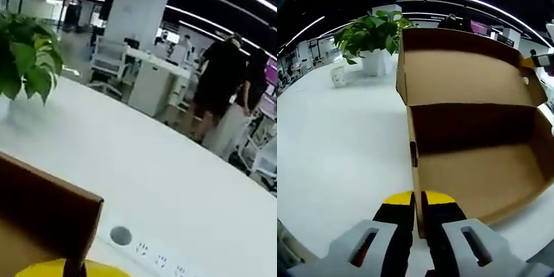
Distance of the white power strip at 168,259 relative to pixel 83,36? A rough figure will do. 533cm
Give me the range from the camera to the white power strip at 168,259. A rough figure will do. 35cm
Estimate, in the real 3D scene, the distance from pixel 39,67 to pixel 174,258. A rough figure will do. 48cm
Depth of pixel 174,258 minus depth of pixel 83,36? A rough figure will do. -442cm
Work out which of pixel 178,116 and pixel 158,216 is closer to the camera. pixel 158,216
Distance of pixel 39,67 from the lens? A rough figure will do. 44cm
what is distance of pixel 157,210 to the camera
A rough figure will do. 45cm
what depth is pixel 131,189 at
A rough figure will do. 47cm
